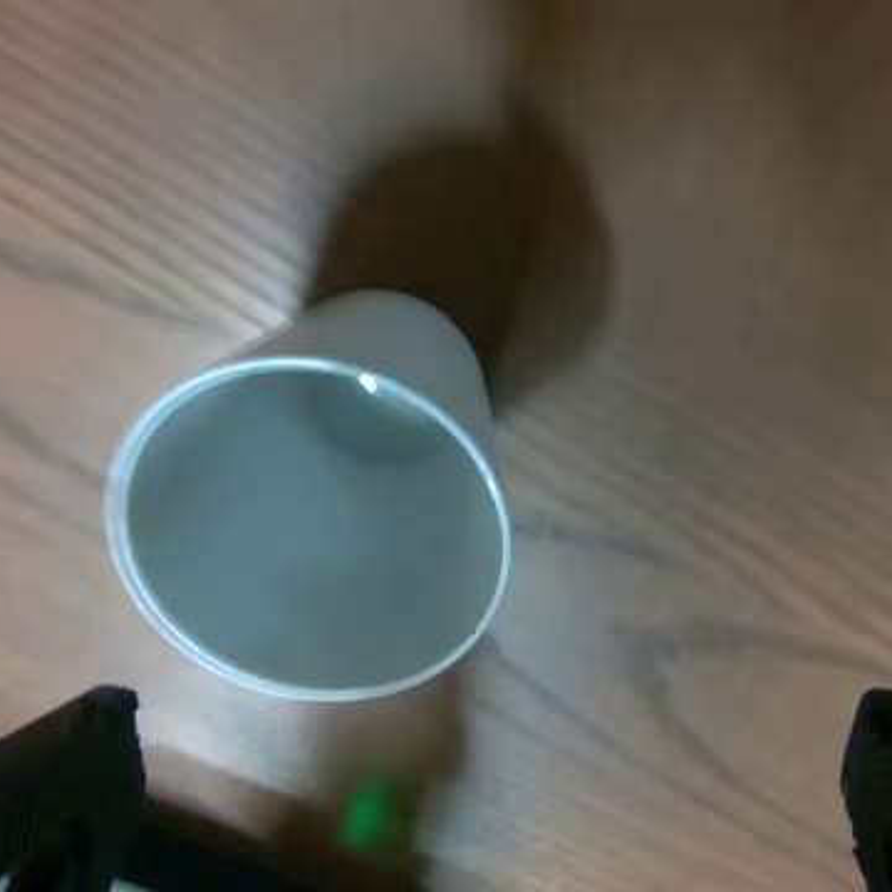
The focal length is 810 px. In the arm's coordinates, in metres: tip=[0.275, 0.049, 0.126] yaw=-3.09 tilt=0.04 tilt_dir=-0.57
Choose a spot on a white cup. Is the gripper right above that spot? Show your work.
White cup: pixel (308, 511)
Going straight down, the gripper lands at: (497, 358)
Offset right in the picture ≈ -0.049 m
Offset up in the picture ≈ -0.035 m
Picture right, in the arm's axes = (cos(yaw), sin(yaw)) = (cos(-3.09), sin(-3.09)) = (-0.999, -0.052)
Picture up, in the arm's axes = (-sin(yaw), cos(yaw)) = (0.052, -0.999)
Move = offset right · picture right + offset up · picture up = -0.049 · (-0.999, -0.052) + (-0.035) · (0.052, -0.999) = (0.047, 0.038) m
New position = tip + move = (0.275, 0.049) + (0.047, 0.038) = (0.322, 0.087) m
Distance to move = √(0.047² + 0.038²) = 0.060 m
Lined up (within 0.02 m)? 0.060 ≥ 0.02, so no
